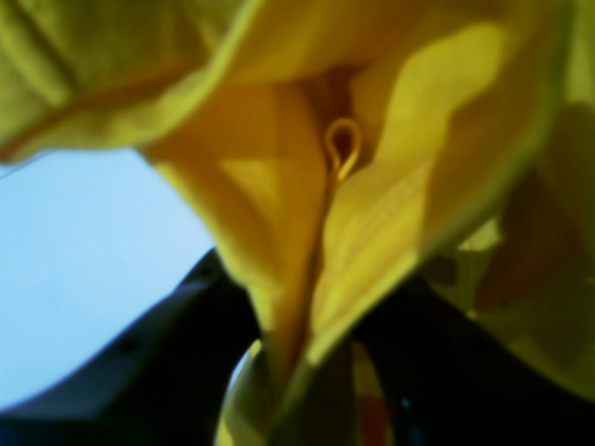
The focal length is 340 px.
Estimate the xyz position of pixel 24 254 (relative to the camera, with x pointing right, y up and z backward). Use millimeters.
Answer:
(-178, -21, -223)

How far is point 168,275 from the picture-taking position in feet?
0.613

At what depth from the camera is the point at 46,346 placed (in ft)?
0.766

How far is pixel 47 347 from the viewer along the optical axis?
0.767 ft

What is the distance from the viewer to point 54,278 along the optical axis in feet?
0.710

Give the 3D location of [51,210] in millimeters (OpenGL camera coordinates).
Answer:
(-151, 8, -210)

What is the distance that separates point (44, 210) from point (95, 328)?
0.262 feet

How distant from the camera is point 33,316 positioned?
23.2cm

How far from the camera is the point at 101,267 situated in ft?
0.658

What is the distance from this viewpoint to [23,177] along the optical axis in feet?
0.702

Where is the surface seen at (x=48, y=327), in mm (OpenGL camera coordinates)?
(-168, -71, -228)

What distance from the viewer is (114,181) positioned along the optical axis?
18.8 centimetres

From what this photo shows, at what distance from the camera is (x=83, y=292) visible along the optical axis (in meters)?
0.209
